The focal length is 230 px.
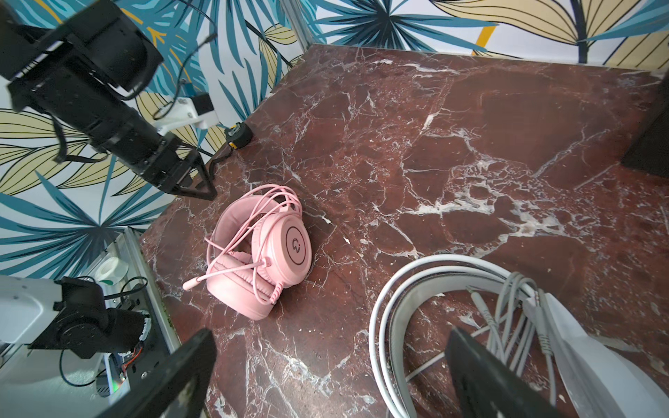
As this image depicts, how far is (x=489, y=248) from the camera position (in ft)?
0.95

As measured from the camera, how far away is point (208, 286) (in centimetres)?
30.9

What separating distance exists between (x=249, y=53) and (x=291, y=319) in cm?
67.0

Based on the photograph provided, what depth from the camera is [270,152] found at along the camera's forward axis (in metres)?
0.55

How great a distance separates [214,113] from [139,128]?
0.352 ft

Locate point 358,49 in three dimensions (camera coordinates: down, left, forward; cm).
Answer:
(-37.3, -7.8, 60.8)

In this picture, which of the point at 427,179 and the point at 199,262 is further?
the point at 199,262

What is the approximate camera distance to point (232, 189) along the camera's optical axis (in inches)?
21.21

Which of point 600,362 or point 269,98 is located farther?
point 269,98

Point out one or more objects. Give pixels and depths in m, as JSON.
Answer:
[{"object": "black tape measure", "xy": [239, 136], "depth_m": 0.579}]

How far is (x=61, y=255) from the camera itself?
1.854 ft

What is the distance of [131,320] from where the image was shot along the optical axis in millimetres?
405

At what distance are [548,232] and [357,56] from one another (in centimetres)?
53.0

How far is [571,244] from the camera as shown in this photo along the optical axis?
0.26 metres

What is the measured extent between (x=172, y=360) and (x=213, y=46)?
0.72 metres

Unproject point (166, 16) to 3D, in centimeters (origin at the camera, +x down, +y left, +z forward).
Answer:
(-39.0, 35.7, 52.0)

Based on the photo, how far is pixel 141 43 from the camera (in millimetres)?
250

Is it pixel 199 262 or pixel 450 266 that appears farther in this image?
pixel 199 262
